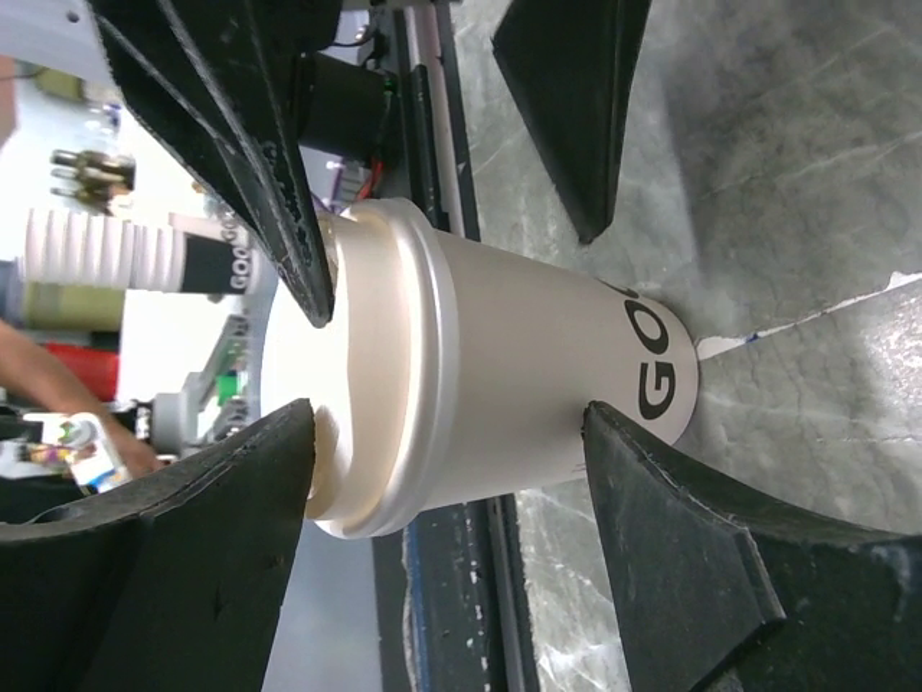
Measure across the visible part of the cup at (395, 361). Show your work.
Physical size ≈ 12.1 cm
Opposite edges: (261, 401), (633, 292)
Apparent size = √((633 − 261)² + (401 − 292)²) = 388 px
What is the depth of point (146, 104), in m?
0.14
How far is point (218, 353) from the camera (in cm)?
86.1
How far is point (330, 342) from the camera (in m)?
0.13
